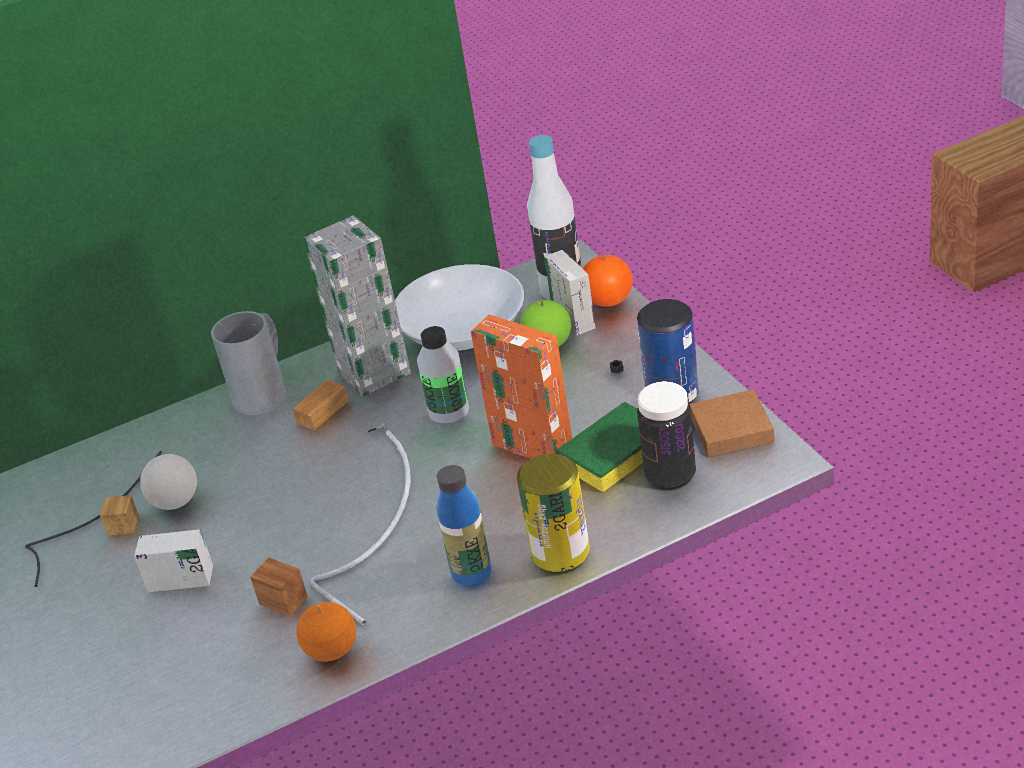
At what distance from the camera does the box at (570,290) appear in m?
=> 2.09
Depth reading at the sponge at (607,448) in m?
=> 1.90
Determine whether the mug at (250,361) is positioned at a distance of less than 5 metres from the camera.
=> Yes.
